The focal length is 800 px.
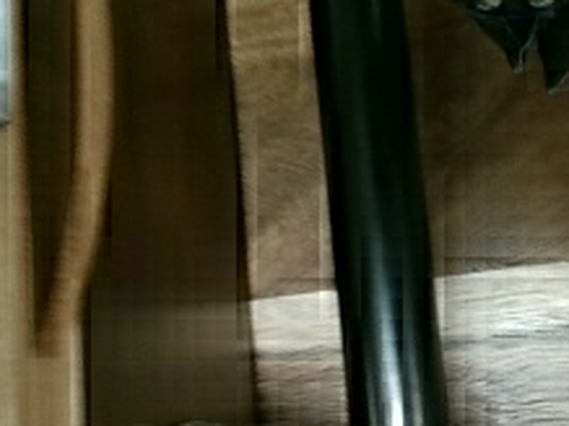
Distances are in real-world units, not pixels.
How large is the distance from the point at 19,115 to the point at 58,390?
0.052 metres

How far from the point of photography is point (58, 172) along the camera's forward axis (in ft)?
0.541

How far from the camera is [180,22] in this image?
0.715ft

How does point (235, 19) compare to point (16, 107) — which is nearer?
point (16, 107)

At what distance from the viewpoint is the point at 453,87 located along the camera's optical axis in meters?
0.235

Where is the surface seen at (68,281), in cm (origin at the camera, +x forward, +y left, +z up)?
(15.6, 4.0, -1.3)

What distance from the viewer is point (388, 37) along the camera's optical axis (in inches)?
6.89

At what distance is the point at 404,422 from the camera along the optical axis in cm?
16.1

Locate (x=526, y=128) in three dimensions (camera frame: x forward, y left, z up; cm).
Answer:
(22.8, -7.0, 2.5)

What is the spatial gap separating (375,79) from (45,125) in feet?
0.222

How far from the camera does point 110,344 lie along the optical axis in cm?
16.1

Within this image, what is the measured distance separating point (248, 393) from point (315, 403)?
2.0 centimetres

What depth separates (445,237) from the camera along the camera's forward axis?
9.05 inches

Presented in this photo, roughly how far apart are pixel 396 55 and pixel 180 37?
0.067 metres

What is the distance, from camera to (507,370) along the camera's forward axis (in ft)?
0.723

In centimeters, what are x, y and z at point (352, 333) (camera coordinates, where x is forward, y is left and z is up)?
(16.9, -1.4, -2.6)

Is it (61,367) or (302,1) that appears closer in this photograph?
(61,367)

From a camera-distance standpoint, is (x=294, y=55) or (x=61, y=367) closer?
(x=61, y=367)

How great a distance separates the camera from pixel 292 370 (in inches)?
9.34

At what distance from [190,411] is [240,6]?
0.424 feet
